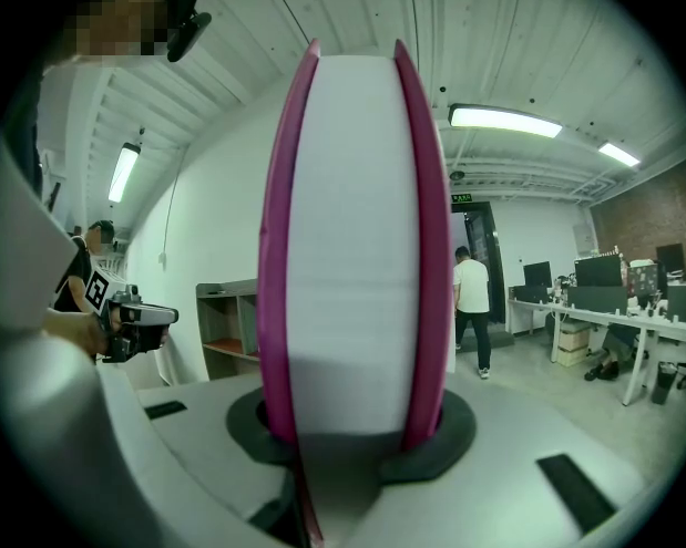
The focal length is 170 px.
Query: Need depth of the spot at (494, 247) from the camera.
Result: Its depth is about 2304 mm.
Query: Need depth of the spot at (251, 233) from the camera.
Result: Its depth is about 667 mm.
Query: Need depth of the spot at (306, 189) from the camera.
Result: Its depth is about 54 mm.
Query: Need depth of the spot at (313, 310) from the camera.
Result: Its depth is about 54 mm.
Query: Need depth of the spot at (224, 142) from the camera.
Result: Its depth is about 902 mm.
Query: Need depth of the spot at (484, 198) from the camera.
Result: Its depth is about 2364 mm.
